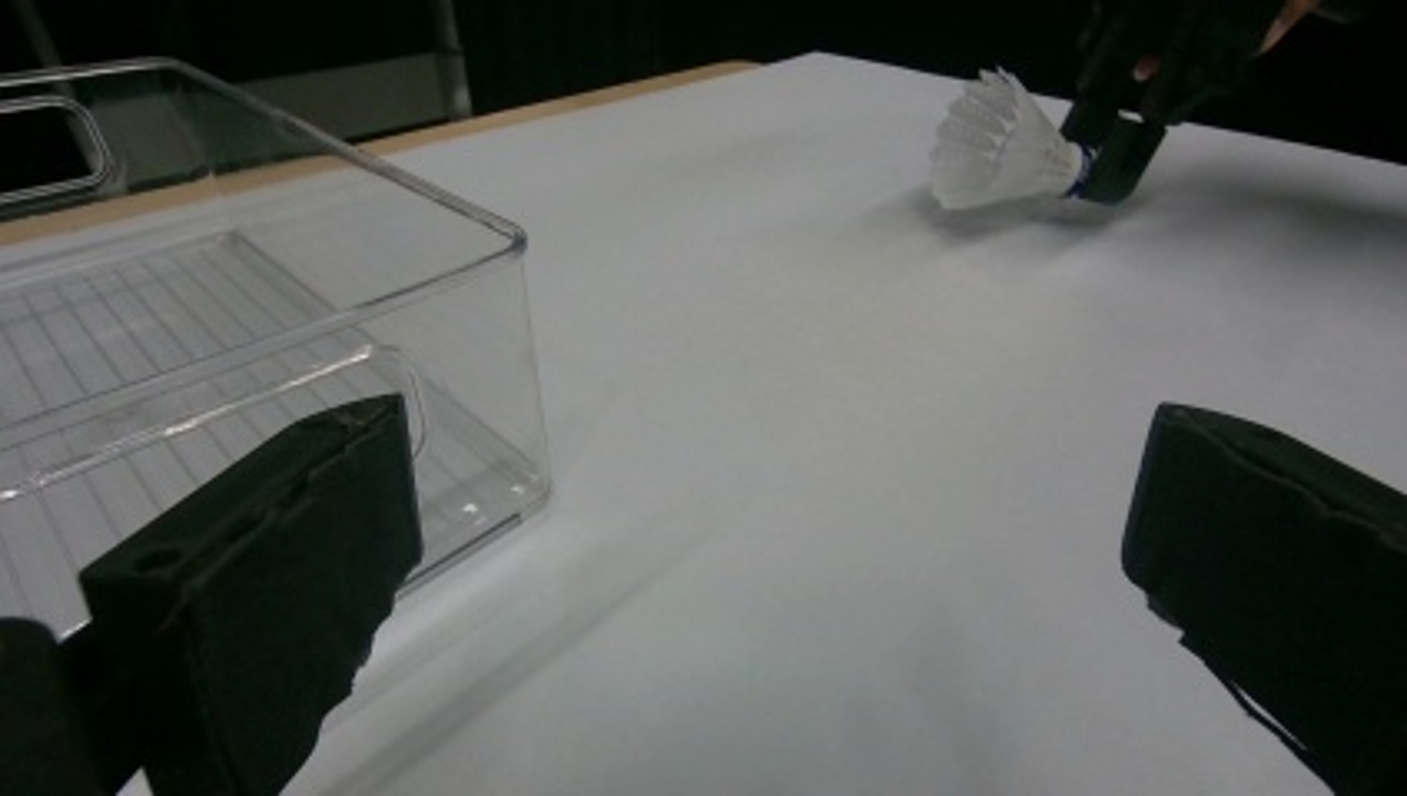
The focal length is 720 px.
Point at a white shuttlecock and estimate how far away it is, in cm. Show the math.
Position in the image: (1003, 157)
Endpoints: (940, 139), (1066, 139)
Apparent span = 1066 - 940 = 126 px
True span ~ 5.8 cm
Distance = focal length * true span / apparent span = 720 * 5.8 / 126 = 33.1 cm
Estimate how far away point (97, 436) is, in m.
0.11
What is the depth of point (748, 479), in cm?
21.5
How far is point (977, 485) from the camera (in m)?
0.21
